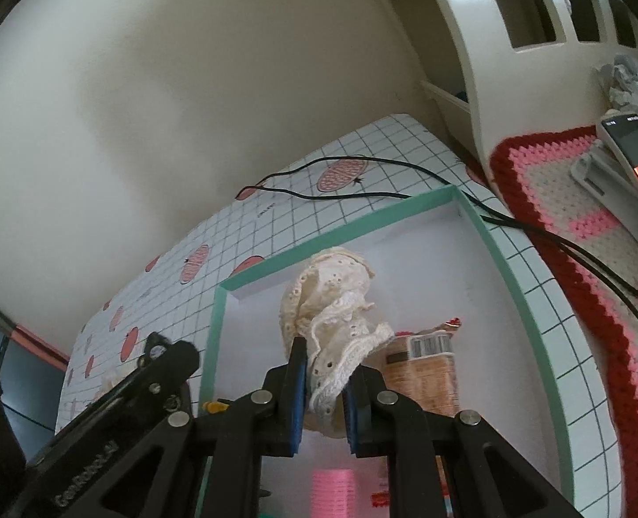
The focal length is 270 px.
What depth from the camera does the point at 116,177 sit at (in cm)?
44.1

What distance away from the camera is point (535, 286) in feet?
0.433

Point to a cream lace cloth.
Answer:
[333, 312]

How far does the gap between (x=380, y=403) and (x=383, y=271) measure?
5.35 inches

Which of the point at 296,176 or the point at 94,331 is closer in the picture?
the point at 296,176

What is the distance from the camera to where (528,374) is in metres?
0.107

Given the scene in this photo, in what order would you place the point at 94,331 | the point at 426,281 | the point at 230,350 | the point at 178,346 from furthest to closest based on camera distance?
the point at 94,331
the point at 230,350
the point at 426,281
the point at 178,346

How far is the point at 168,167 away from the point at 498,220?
21.13 inches

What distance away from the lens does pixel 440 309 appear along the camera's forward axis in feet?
0.527

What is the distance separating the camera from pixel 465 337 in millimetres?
141

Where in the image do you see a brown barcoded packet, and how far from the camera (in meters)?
(421, 369), 0.120 meters

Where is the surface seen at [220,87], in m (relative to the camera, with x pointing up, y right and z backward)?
(0.288, -0.164, -0.368)

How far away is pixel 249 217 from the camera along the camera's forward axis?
37.5 centimetres

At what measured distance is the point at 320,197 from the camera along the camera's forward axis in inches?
12.01

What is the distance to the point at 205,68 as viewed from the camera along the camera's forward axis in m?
0.338

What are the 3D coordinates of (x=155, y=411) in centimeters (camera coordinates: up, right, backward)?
(-6.5, -7.1, -8.8)

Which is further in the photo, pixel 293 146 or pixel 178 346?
pixel 293 146

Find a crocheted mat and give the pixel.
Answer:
(549,193)

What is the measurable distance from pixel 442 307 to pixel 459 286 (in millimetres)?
18

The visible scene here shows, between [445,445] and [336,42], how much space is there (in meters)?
0.482
